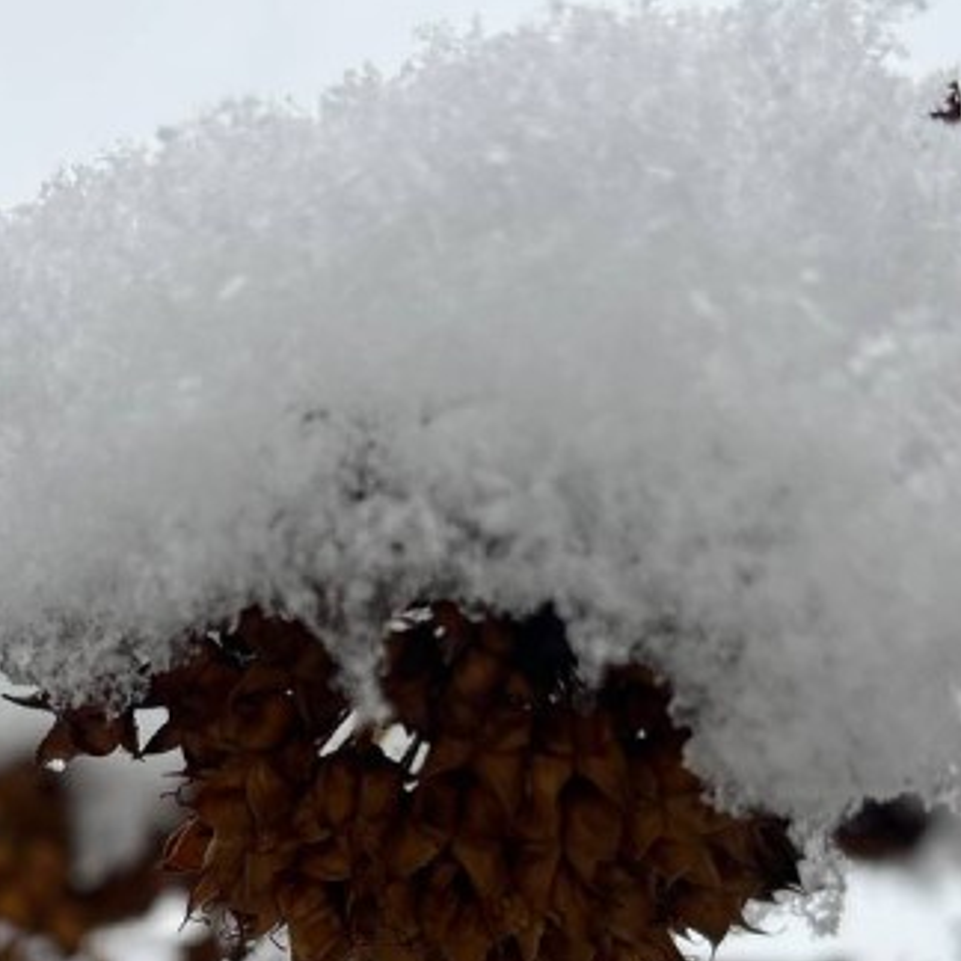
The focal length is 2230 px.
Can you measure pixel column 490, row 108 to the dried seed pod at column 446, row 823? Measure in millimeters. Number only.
36

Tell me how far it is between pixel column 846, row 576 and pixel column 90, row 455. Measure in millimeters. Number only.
37

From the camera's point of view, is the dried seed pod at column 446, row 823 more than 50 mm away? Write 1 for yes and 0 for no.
1

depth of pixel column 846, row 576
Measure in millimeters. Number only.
103

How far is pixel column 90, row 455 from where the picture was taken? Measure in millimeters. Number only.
110

